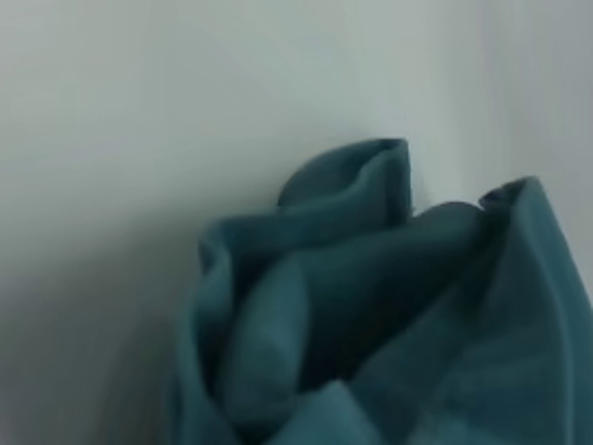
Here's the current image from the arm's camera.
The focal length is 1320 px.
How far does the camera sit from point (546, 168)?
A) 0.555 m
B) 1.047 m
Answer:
A)
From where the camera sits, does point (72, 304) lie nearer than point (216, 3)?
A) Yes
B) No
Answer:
A)
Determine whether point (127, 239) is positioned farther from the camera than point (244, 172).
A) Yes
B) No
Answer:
B)
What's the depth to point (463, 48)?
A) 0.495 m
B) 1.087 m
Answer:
A)
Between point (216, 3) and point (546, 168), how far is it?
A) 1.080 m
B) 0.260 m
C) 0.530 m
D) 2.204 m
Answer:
B)
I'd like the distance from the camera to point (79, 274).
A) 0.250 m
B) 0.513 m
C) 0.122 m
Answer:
A)
